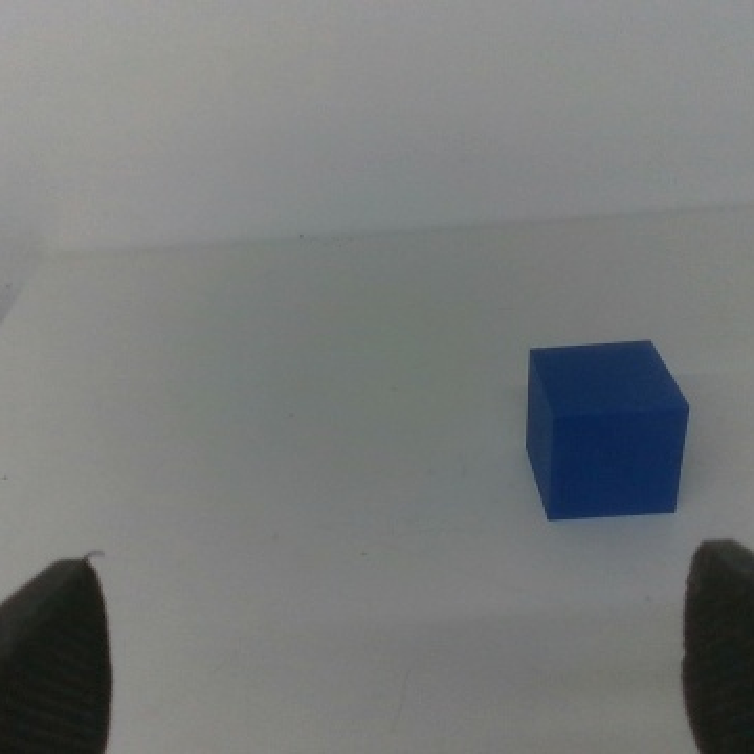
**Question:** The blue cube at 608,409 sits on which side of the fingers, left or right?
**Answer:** Right

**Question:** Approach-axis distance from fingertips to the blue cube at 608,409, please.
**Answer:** 22.1 cm

